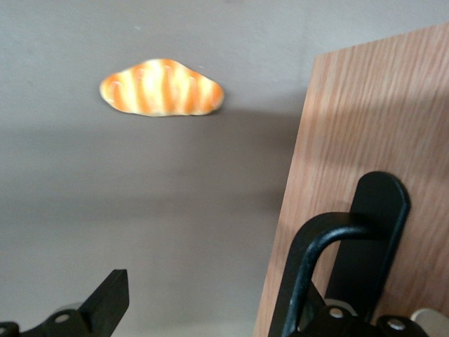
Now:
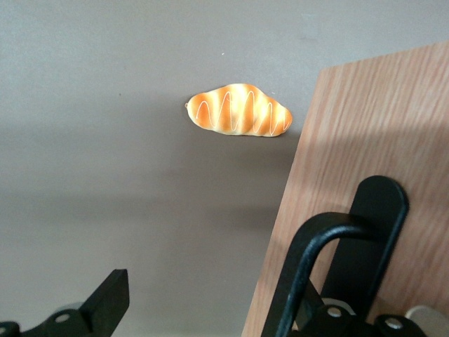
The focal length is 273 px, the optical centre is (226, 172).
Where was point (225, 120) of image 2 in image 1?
[143, 101]
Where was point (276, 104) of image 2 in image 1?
[200, 79]
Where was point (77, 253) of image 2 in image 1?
[14, 251]
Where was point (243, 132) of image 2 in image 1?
[167, 112]
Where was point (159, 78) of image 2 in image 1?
[70, 60]
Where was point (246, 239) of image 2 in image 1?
[194, 226]
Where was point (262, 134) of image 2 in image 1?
[190, 113]
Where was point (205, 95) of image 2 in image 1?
[117, 75]
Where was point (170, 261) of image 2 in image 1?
[115, 254]
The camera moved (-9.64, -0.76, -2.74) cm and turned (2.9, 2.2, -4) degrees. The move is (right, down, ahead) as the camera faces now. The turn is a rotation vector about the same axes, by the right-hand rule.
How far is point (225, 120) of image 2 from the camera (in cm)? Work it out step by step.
Match in image 1: (143, 101)
Lens distortion: small
With the camera's turn undone = (143, 101) rotated by (-2.9, -2.2, 4) degrees = (137, 109)
Parallax in x = 137 - 225 = -88 px
Pixels from centre = 137 - 226 = -89 px
Depth = (focal length * move right - pixels from centre * move ahead) / parallax = (273 * (-9.64) - (-89) * (-2.74)) / (-88) = (-2631.72 - 243.86) / (-88) = -2875.58 / (-88) = 32.7 cm
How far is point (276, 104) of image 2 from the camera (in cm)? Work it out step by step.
Match in image 1: (200, 79)
Lens distortion: small
With the camera's turn undone = (200, 79) rotated by (-2.9, -2.2, 4) degrees = (196, 92)
Parallax in x = 196 - 276 = -80 px
Pixels from centre = 196 - 226 = -30 px
Depth = (focal length * move right - pixels from centre * move ahead) / parallax = (273 * (-9.64) - (-30) * (-2.74)) / (-80) = (-2631.72 - 82.2) / (-80) = -2713.92 / (-80) = 33.9 cm
